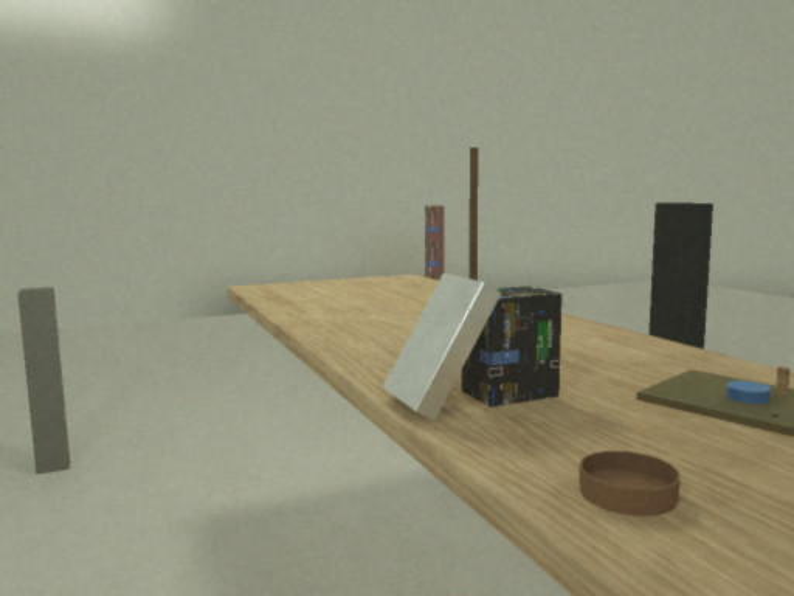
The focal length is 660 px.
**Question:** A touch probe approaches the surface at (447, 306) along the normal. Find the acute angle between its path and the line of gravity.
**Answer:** 58°

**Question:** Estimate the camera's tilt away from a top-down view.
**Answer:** 81°

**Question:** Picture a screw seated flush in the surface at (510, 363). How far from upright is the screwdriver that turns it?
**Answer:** 90°

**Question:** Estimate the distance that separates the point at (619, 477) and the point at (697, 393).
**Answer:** 259 millimetres

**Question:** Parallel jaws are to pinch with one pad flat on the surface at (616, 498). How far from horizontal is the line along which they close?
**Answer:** 2°

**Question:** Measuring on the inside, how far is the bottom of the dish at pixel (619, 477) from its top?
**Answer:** 15 millimetres

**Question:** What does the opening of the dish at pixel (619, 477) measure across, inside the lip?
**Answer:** 70 millimetres

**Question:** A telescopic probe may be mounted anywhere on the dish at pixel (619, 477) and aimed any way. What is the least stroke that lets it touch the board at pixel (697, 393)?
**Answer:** 187 millimetres

